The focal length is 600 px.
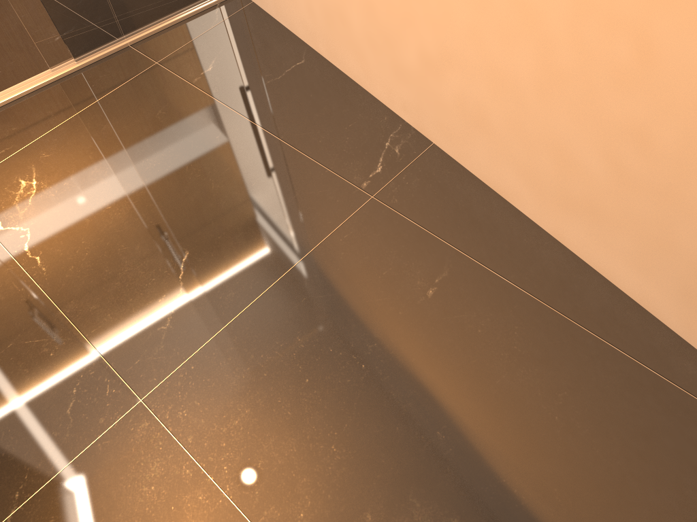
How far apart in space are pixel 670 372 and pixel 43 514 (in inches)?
67.2

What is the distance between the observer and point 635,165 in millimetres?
1474

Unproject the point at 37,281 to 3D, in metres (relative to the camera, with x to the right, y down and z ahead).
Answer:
(-1.07, 0.07, 2.06)

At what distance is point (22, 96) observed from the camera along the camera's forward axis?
8.90ft

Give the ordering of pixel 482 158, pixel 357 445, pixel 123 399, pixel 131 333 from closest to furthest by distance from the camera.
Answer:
pixel 357 445 < pixel 123 399 < pixel 131 333 < pixel 482 158

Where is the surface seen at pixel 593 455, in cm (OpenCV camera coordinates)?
(62, 49, 152)

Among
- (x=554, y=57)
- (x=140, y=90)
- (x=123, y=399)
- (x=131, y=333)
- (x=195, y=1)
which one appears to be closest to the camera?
(x=554, y=57)

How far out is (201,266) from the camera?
2.02 meters

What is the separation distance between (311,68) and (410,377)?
4.92 ft

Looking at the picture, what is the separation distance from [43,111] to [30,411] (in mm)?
1443

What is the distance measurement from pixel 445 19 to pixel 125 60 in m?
1.67

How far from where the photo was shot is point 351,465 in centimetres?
157

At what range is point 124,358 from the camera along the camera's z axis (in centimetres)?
184

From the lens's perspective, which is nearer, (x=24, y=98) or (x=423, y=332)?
(x=423, y=332)

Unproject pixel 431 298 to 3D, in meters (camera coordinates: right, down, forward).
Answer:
(0.25, 0.12, 1.84)

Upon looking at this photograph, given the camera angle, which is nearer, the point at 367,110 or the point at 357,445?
the point at 357,445

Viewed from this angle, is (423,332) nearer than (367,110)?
Yes

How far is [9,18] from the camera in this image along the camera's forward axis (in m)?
3.14

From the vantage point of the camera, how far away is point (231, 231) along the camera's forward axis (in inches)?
82.5

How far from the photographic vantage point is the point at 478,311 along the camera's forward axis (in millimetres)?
1797

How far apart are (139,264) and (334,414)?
883 mm

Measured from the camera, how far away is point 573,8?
4.51ft

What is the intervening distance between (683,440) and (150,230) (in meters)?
1.76
